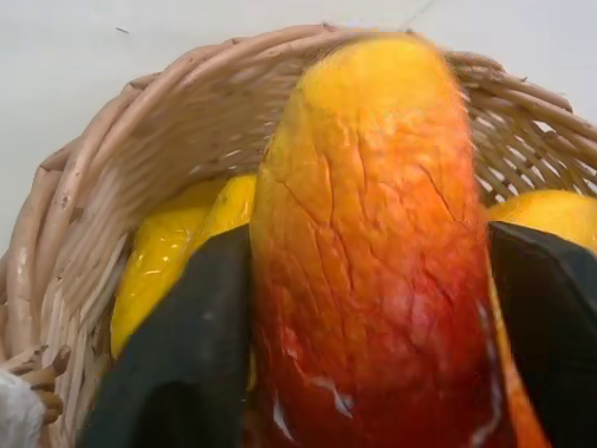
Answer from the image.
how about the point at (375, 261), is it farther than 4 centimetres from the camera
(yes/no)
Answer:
Yes.
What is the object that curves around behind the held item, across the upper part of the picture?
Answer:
It is a woven wicker basket.
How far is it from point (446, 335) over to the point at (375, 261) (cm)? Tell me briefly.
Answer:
Estimated: 1.6 centimetres.
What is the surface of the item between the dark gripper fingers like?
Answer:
Wrinkled, with crease lines
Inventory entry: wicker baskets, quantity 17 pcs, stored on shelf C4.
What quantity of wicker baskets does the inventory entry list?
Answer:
17 pcs
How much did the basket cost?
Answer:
Can't tell from the photo
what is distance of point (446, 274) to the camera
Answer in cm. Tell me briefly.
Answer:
It's about 7.5 centimetres away.
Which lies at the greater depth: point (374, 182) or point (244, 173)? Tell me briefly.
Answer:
Point (244, 173).
